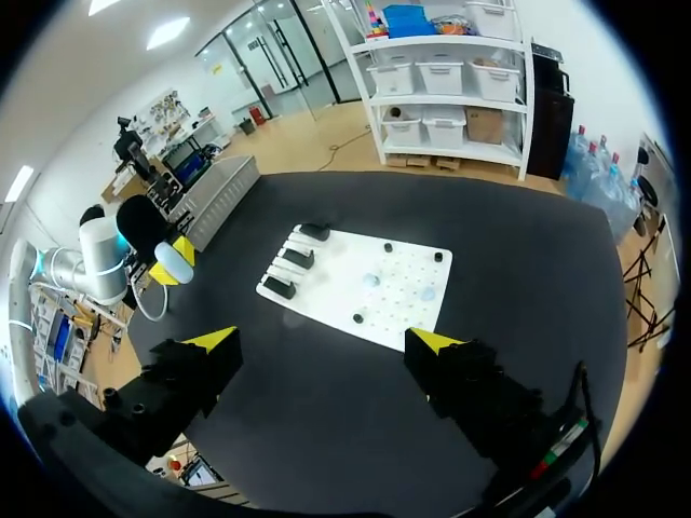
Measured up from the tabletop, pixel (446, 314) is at 0.0 centimeters.
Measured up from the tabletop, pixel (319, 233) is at 2.6 centimeters.
